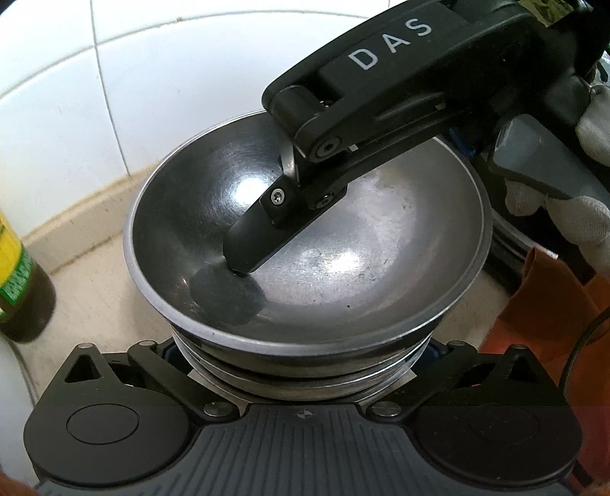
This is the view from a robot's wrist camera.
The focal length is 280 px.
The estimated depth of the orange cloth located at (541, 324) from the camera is 14.6 centimetres.
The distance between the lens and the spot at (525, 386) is 5.6 centimetres.
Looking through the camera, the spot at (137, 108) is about 18.0 centimetres away.
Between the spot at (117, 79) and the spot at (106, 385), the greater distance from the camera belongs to the spot at (117, 79).
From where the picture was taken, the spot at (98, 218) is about 20.0 centimetres away.
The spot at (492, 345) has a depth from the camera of 15.5 centimetres.
